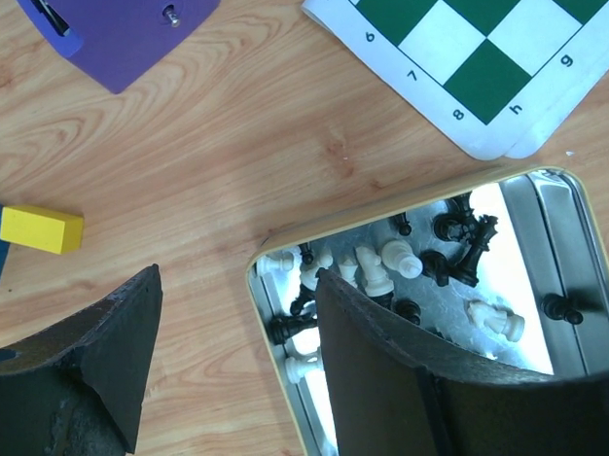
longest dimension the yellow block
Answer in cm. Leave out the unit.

5.6

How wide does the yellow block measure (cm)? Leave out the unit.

2.8

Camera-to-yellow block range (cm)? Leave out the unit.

29.5

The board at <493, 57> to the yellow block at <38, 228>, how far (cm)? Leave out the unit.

31.8

